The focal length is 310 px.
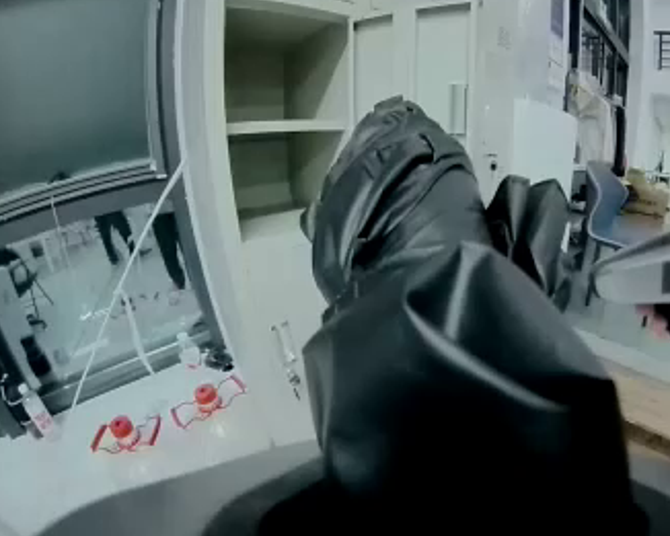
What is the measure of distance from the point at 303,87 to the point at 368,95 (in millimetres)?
311

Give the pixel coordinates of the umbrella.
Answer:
(451, 372)

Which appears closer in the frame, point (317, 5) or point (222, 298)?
point (317, 5)

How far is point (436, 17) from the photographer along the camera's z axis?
456 mm

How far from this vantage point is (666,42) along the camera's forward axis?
229.6 centimetres

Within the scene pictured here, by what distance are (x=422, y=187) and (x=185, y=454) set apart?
968 millimetres

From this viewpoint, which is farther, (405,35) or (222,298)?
(222,298)

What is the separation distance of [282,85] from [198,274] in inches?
29.57

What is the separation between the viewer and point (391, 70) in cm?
54.0

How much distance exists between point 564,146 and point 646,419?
121.6cm

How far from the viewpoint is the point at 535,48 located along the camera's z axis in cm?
94.5

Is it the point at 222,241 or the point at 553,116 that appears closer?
the point at 222,241

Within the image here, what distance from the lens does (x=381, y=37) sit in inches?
20.97

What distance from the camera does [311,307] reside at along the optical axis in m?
0.70

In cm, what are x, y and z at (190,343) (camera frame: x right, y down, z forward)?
(-49.8, 24.7, 107.1)

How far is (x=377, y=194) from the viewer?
0.441 ft

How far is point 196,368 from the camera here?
1089 mm

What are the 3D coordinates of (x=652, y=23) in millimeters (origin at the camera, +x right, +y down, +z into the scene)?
(4378, -4038, 2369)
